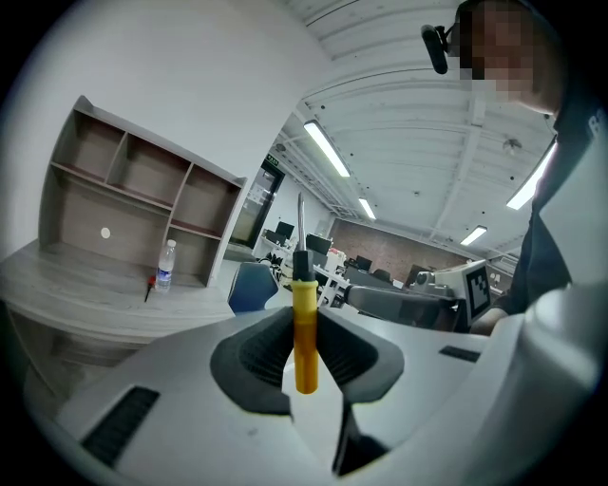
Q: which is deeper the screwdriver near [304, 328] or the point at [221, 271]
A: That's the point at [221, 271].
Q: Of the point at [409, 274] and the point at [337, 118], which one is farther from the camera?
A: Looks like the point at [409, 274].
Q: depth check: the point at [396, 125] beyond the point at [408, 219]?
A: No.
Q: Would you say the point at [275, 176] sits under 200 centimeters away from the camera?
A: No.
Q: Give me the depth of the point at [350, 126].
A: Close to 166 centimeters.
